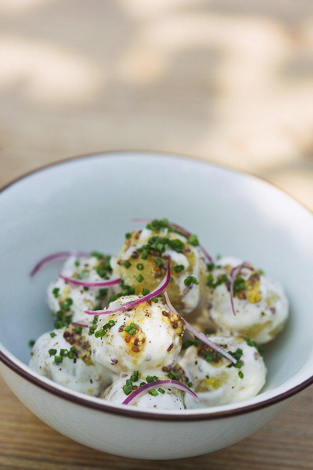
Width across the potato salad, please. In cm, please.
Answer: 10.9
